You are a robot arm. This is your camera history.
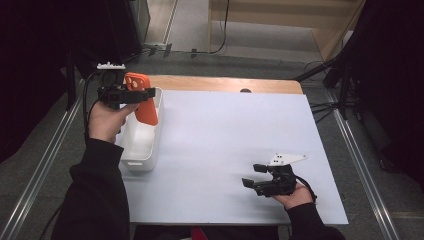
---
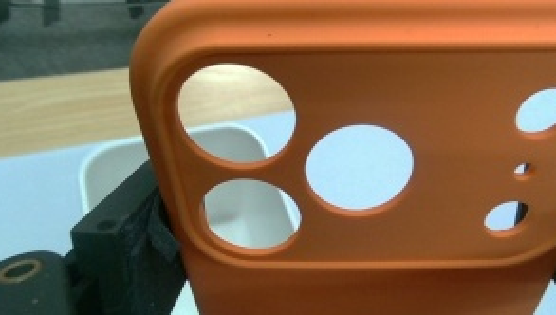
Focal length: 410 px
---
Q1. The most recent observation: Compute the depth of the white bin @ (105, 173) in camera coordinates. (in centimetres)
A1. 23.1

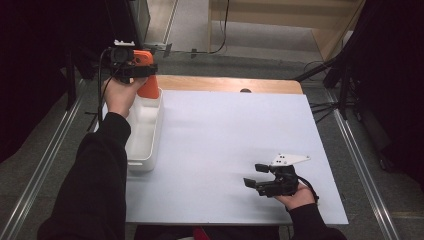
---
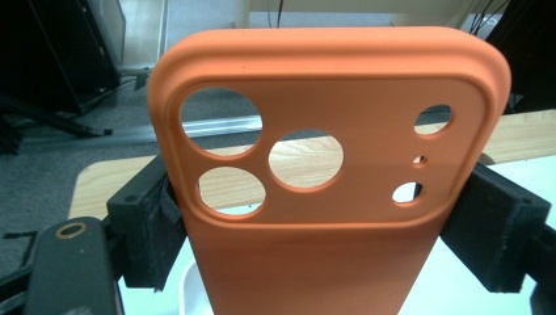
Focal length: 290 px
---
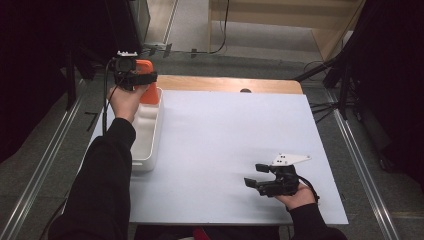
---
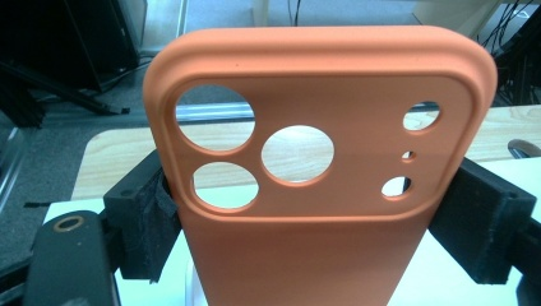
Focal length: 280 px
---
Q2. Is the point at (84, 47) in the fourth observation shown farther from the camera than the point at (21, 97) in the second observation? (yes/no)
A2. yes

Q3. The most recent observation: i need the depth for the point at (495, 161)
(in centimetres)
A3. 32.6

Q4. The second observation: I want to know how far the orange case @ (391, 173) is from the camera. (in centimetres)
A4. 36.5

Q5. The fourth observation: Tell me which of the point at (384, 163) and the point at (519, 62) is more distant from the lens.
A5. point at (519, 62)

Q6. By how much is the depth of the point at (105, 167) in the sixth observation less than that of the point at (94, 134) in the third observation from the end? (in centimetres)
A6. 88.9

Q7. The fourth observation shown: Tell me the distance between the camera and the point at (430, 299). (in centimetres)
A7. 27.9

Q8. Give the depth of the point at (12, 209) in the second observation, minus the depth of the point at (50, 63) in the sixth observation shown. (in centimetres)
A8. -70.8

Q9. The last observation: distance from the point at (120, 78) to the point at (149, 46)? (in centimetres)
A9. 34.3

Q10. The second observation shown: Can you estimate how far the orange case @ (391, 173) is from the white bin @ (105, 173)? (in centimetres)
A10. 23.7

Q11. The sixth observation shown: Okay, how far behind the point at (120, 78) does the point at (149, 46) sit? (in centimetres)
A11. 23.7

